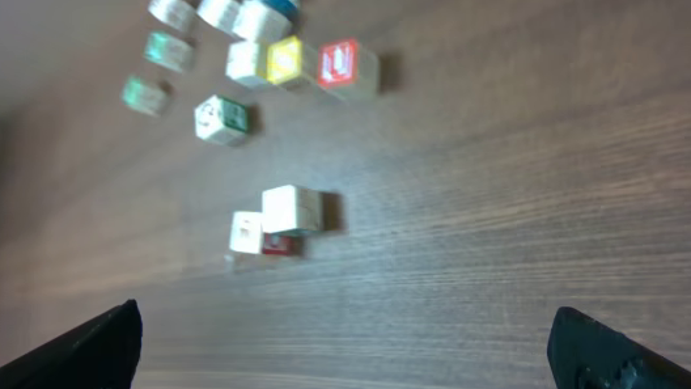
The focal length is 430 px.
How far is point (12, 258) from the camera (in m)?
0.669
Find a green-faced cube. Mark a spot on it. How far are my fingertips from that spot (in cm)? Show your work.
Where the fingertips would meet: at (344, 327), depth ~ 9.5 cm
Green-faced cube: at (144, 96), depth ~ 46.1 cm
Forward = object depth - fingertip depth = 46.1 - 9.5 = 36.6 cm
Right of the fingertips ~ -21.9 cm
Down from the fingertips ~ -11.7 cm
Distance = sqrt(forward**2 + right**2 + down**2) = sqrt(36.6**2 + (-21.9)**2 + (-11.7)**2) = 44.2 cm
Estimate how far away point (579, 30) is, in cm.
22.8
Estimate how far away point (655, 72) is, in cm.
20.4
